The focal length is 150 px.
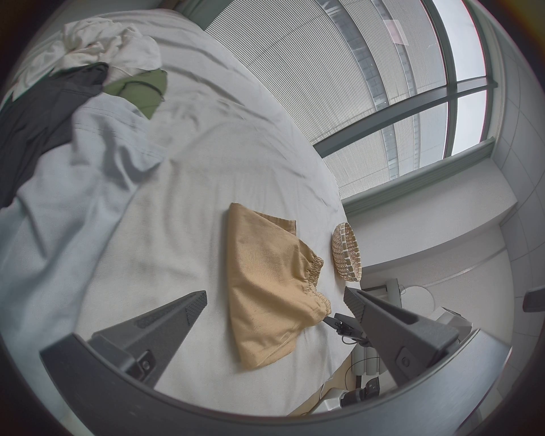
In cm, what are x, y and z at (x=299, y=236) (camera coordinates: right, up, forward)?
(7.7, -5.1, 41.2)

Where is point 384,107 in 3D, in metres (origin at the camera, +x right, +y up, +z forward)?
(0.992, 0.978, 0.897)

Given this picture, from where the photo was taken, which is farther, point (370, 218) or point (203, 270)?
point (370, 218)

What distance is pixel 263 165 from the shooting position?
15.00 inches

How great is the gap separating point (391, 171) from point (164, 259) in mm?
2071

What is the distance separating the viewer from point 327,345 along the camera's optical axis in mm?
340

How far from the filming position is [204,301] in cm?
9.0

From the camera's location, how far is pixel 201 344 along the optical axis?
0.452ft

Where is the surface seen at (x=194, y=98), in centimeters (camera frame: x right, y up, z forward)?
(-17.3, 26.8, 24.8)

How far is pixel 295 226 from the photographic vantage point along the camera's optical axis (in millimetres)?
382

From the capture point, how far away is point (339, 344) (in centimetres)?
40.2

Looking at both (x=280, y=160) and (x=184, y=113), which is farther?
(x=280, y=160)

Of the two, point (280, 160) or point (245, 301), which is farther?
point (280, 160)

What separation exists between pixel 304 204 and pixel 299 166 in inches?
7.72

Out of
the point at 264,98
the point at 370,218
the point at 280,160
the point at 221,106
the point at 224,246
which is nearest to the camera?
the point at 224,246

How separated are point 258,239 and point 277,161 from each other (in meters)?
0.31

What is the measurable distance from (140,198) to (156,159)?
0.180 feet

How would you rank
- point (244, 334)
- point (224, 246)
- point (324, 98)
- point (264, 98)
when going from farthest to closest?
point (324, 98)
point (264, 98)
point (224, 246)
point (244, 334)

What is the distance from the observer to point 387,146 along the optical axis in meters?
1.15

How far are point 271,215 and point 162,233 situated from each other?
0.764 feet

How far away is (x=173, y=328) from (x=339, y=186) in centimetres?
186.6

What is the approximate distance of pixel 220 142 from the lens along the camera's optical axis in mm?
280

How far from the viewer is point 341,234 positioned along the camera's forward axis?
55.5 cm
